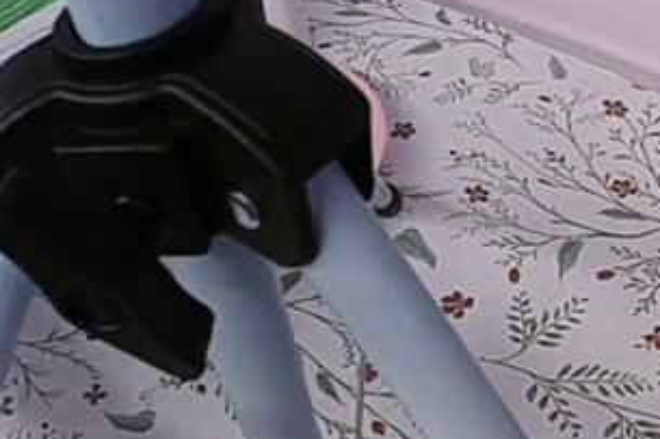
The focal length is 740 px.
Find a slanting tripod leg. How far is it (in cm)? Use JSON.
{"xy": [360, 271], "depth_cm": 9.8}
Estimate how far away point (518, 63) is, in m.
0.508
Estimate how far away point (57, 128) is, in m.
0.095
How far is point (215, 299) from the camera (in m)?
0.134
